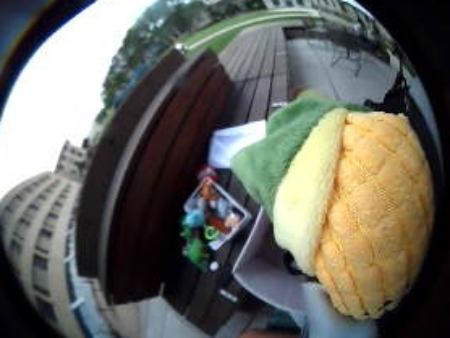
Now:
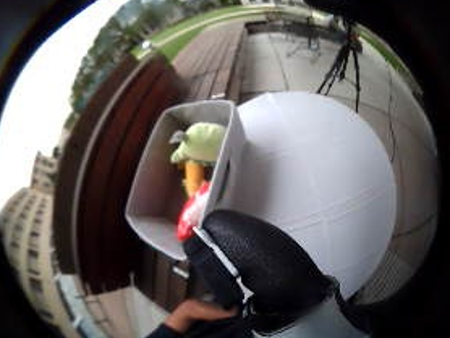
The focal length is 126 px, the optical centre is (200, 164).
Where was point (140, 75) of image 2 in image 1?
[191, 72]
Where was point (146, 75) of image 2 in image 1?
[197, 72]
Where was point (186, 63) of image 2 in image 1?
[233, 65]
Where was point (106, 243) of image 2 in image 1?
[140, 255]
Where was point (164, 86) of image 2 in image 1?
[216, 86]
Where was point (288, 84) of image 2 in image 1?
[339, 95]
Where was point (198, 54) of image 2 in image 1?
[242, 55]
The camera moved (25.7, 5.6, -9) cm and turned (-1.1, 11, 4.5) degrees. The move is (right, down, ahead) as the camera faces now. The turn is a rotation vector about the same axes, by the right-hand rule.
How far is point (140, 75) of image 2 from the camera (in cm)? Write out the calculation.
Same point in image 1: (191, 72)
Lens distortion: too large to triangulate
Estimated depth ≈ 93.7 cm
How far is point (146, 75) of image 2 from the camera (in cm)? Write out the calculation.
Same point in image 1: (197, 72)
Lens distortion: too large to triangulate
Estimated depth ≈ 98.0 cm
